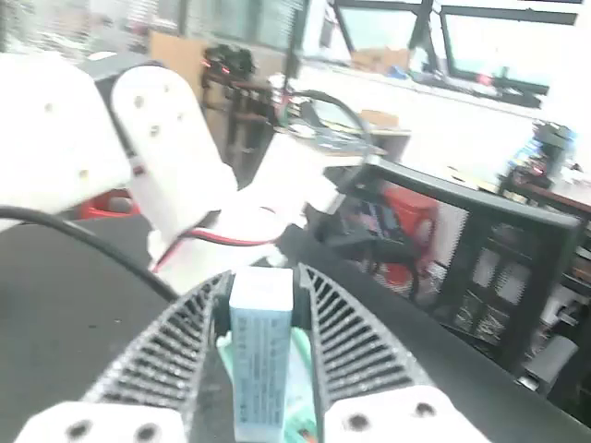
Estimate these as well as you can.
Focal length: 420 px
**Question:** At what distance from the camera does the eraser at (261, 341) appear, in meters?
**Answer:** About 0.125 m from the camera.

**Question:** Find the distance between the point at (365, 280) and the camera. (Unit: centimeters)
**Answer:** I'd say 59.5 cm.

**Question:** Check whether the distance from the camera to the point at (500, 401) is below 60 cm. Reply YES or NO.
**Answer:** YES

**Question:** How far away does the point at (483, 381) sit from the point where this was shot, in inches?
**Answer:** The point at (483, 381) sits about 17.6 in away.

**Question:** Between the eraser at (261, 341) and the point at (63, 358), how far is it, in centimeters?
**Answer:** Around 32.4 cm.

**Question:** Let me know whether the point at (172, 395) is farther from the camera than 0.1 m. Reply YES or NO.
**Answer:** NO

